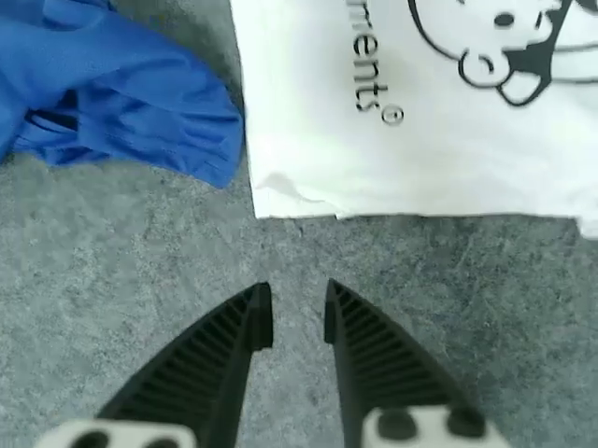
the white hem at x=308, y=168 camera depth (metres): 0.254
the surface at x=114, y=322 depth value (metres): 0.275
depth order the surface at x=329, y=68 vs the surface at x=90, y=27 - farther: surface at x=329, y=68
